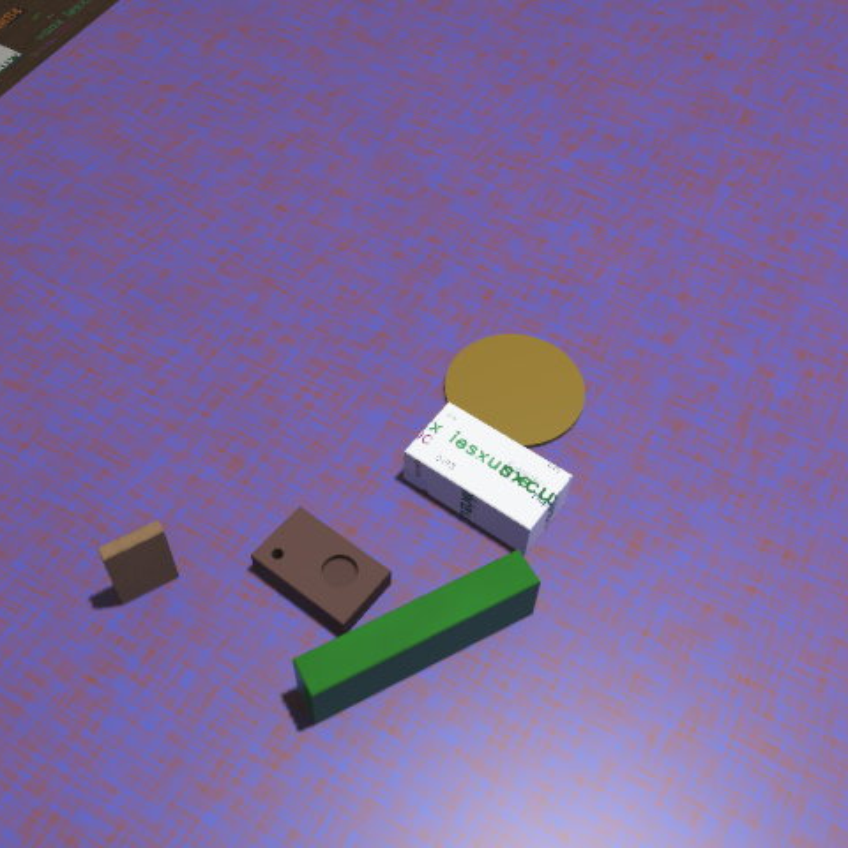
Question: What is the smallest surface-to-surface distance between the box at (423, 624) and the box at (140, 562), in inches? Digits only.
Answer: 3.8

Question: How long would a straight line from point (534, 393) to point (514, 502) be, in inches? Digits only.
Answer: 4.0

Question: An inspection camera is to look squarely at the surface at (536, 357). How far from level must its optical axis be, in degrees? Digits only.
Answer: 90

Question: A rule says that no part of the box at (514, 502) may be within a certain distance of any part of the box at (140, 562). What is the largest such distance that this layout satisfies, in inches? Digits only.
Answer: 5.6

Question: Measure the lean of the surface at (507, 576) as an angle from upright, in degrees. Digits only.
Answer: 90

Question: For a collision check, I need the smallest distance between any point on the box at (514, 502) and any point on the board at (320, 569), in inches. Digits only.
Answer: 2.3

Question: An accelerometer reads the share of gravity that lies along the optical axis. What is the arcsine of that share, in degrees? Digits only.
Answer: 55

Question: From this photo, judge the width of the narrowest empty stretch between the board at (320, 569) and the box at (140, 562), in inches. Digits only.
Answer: 1.6

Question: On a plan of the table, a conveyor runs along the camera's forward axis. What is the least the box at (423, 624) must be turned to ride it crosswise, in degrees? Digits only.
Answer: 29

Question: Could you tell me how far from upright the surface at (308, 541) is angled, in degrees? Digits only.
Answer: 90

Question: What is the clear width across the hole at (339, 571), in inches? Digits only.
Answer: 0.8

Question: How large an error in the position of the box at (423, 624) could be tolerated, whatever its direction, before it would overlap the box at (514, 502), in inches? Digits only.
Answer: 0.8

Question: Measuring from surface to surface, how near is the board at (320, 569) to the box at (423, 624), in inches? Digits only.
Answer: 0.6

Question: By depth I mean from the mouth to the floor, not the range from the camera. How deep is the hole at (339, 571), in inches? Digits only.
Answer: 0.2

